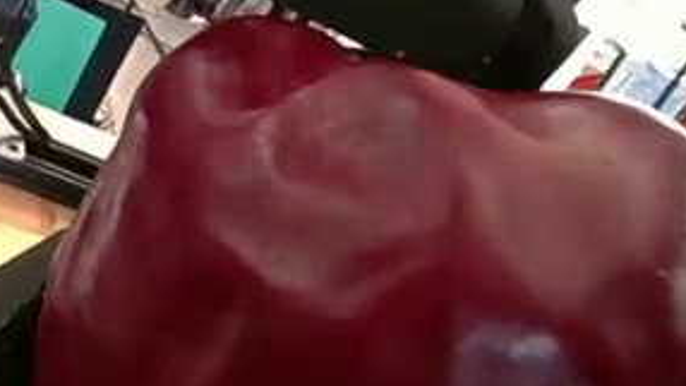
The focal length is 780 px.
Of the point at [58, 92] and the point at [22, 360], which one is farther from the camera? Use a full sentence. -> Given the point at [22, 360] and the point at [58, 92], the farther one from the lens is the point at [58, 92].
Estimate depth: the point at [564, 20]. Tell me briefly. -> The depth of the point at [564, 20] is 3.4 in.
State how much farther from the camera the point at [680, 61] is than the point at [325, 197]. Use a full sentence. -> Taking the point at [325, 197] as the reference, the point at [680, 61] is farther away by 162.8 in.
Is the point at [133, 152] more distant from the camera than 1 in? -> yes
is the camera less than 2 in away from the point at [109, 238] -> no
